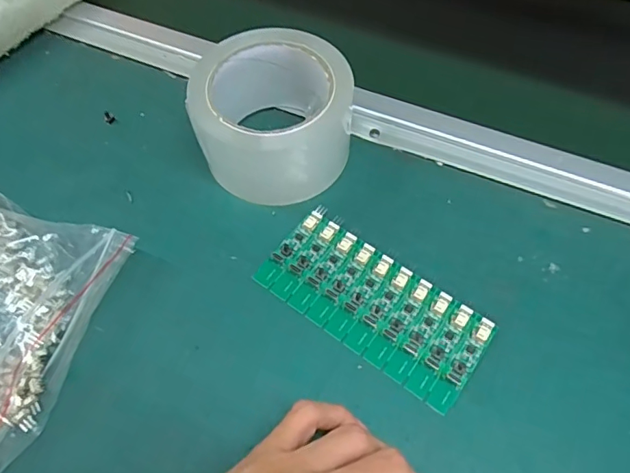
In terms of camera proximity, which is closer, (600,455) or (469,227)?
(600,455)

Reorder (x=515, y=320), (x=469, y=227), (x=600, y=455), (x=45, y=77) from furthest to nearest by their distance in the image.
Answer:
(x=45, y=77) > (x=469, y=227) > (x=515, y=320) > (x=600, y=455)

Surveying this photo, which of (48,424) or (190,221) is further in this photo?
(190,221)

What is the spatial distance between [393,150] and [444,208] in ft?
0.203

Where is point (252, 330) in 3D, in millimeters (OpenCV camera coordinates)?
(-38, 56, 299)

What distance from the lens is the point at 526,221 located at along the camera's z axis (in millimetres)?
337

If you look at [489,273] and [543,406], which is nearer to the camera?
[543,406]

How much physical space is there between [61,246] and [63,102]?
134mm

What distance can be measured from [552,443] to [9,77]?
477mm

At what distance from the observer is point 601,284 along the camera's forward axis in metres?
0.313

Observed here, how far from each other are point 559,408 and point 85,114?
0.380 m

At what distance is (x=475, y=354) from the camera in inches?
11.34

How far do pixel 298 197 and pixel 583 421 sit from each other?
8.43 inches

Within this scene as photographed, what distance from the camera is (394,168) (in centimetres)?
36.1

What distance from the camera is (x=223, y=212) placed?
0.345 m

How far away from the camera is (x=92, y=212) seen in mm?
342

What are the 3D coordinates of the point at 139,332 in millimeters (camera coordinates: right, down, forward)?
(-103, 56, 292)

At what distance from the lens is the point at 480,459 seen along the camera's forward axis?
26.0 cm

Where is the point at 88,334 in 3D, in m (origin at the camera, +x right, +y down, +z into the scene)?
(-0.130, 0.056, 0.286)

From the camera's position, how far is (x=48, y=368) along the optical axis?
0.927ft

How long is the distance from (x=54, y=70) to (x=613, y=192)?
1.458 ft

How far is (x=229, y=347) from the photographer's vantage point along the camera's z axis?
0.963 feet

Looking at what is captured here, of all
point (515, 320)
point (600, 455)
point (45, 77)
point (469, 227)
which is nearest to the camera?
point (600, 455)
